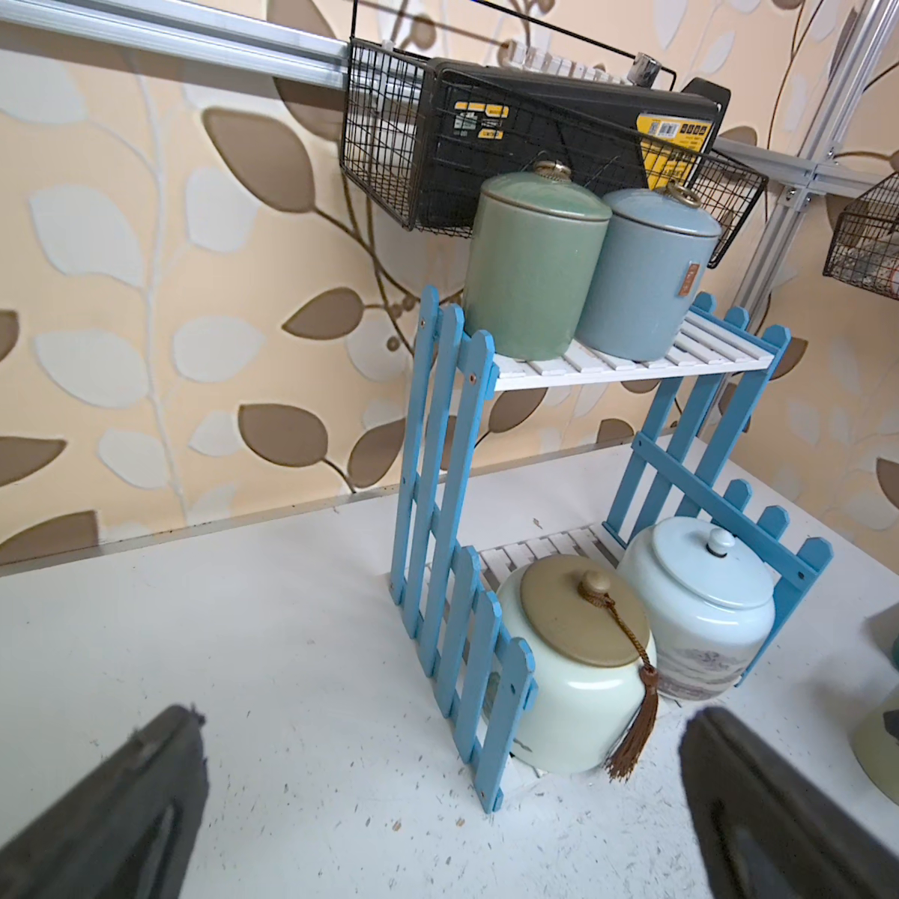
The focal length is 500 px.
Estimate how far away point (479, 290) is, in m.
0.31
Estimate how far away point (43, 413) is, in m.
0.43
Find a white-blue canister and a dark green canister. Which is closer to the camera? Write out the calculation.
White-blue canister: at (661, 235), depth ≈ 30.8 cm
Dark green canister: at (542, 219), depth ≈ 27.5 cm
Depths: 27.5 < 30.8
Answer: dark green canister
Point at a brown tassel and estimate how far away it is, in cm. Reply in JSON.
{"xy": [622, 763], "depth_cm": 37.0}
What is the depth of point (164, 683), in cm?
39.9
